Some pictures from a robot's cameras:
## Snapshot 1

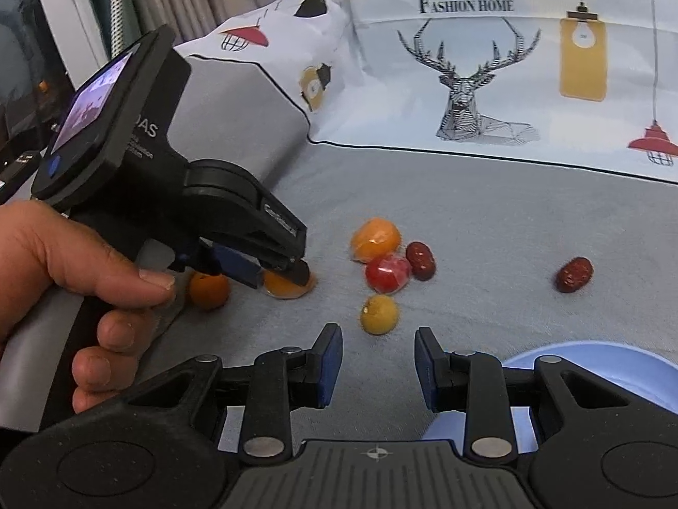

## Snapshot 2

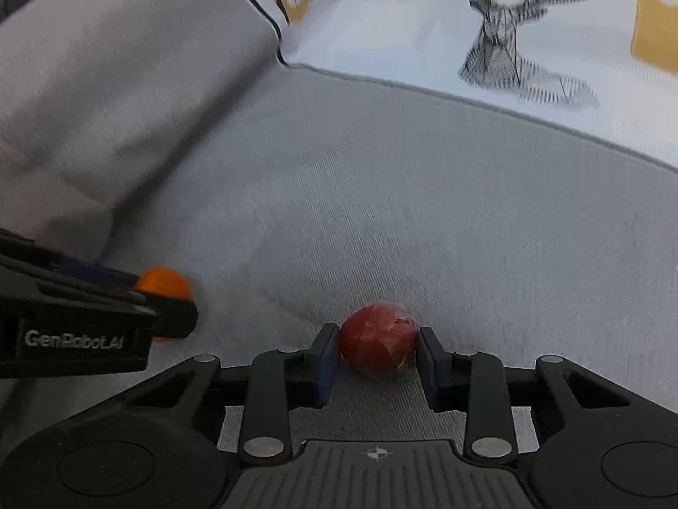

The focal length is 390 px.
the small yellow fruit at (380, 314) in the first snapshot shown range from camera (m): 0.268
